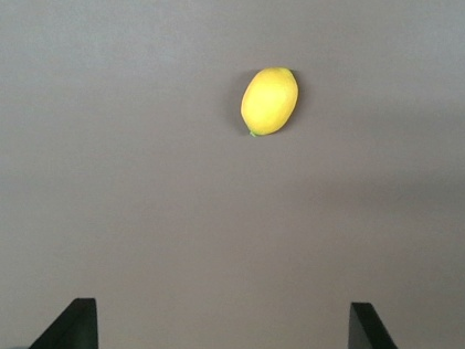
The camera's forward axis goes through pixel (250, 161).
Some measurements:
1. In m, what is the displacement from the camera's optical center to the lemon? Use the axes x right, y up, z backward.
(0.026, 0.083, -0.503)
